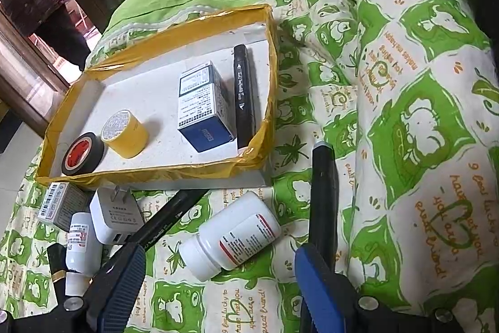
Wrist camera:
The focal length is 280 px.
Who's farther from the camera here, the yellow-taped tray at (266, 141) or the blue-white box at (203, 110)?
the blue-white box

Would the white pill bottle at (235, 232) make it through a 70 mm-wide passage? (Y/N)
Y

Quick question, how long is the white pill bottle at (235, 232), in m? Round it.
About 0.06 m.

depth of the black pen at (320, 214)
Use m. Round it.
About 0.17 m from the camera.

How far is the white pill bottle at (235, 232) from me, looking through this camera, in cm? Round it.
Depth: 16 cm.

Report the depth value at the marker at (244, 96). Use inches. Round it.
9 in, roughly.

